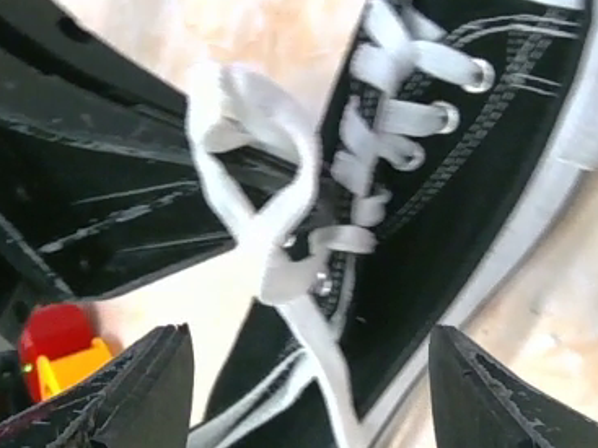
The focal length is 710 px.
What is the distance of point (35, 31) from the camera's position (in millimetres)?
177

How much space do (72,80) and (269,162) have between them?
0.177 ft

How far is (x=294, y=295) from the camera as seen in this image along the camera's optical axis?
0.647ft

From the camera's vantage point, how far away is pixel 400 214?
0.217 meters

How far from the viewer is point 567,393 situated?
201mm

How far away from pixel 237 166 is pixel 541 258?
0.323 ft

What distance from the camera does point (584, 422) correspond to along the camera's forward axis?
0.092 m

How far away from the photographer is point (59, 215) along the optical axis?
0.195m

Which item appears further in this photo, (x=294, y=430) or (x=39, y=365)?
(x=39, y=365)

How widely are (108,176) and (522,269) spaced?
0.410ft

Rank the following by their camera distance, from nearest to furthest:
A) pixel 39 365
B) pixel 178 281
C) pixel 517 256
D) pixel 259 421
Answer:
pixel 517 256
pixel 259 421
pixel 178 281
pixel 39 365

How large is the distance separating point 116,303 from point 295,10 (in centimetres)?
19.1

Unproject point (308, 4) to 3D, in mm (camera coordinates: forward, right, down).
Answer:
(296, 4, -91)

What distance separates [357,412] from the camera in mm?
224

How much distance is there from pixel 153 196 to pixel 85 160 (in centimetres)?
2.0

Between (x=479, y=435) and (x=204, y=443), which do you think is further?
(x=204, y=443)

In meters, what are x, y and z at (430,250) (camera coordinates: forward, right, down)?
(0.209, 0.039, 0.008)

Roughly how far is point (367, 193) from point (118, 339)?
0.231m

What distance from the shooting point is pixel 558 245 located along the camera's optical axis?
0.207 meters

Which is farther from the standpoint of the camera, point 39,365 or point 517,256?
point 39,365

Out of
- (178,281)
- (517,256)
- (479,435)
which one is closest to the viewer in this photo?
(479,435)

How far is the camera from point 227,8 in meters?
0.339

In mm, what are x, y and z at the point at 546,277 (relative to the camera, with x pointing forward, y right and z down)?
(209, 75, 16)
